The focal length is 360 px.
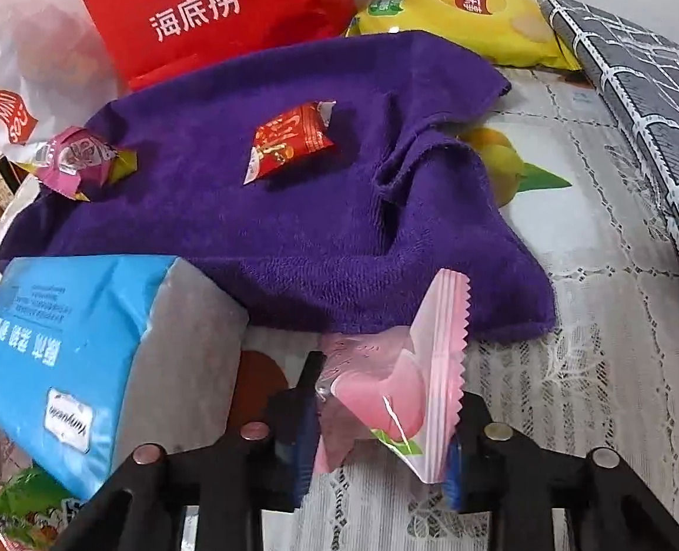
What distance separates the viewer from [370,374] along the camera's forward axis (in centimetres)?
9.2

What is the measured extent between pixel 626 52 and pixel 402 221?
0.656ft

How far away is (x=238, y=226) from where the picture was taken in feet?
0.60

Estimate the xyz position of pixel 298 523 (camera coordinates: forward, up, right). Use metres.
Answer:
(0.107, -0.088, -0.017)

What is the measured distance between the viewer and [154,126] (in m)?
0.29

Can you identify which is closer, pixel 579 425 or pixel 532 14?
pixel 579 425

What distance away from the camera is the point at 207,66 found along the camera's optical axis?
0.26 meters

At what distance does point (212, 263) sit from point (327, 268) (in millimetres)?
44

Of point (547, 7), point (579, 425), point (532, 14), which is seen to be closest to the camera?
point (579, 425)

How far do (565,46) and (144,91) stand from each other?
1.239 feet

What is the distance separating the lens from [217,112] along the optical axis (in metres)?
0.27

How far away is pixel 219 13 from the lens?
0.729 feet

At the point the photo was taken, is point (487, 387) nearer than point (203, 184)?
Yes

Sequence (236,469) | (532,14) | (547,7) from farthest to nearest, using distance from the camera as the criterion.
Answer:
(532,14)
(547,7)
(236,469)

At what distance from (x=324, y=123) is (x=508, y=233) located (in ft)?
0.43

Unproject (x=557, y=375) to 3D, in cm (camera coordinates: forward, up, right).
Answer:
(11.1, -3.7, 7.9)

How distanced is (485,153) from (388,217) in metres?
0.07

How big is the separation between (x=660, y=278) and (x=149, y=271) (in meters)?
0.20

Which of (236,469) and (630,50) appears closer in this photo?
(236,469)

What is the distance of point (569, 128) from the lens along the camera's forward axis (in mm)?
175

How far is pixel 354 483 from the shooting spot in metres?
0.11

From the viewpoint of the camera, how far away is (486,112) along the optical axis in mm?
194

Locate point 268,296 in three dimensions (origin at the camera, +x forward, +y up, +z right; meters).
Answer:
(0.132, -0.008, -0.026)
